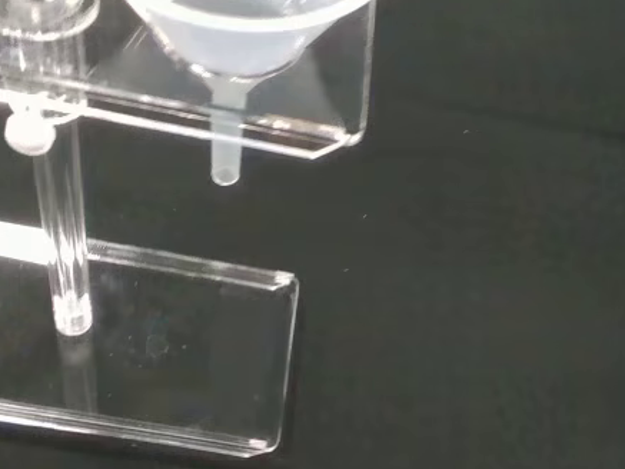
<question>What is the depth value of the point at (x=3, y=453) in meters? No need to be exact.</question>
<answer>0.36 metres.</answer>
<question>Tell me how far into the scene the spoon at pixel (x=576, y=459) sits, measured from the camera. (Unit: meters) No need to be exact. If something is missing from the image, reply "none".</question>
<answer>none</answer>
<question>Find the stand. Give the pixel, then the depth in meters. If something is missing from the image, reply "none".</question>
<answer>(x=329, y=96), 0.25 metres</answer>
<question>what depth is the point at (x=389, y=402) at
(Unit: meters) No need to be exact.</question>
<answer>0.40 metres.</answer>
